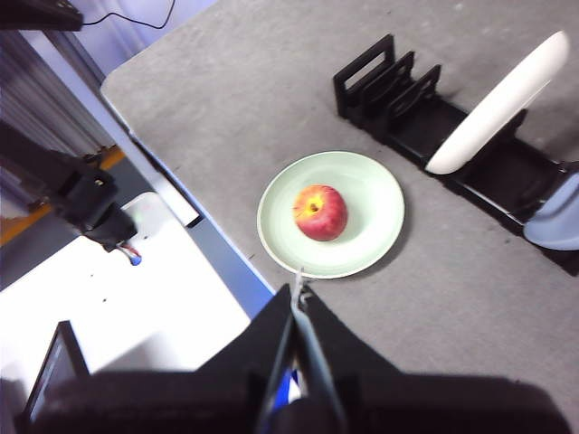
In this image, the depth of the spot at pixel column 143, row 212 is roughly 64 centimetres.
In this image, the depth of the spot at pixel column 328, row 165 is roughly 61 centimetres.
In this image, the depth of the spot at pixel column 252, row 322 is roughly 10 centimetres.
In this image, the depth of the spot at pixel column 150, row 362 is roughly 52 centimetres.
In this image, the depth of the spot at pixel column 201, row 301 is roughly 55 centimetres.
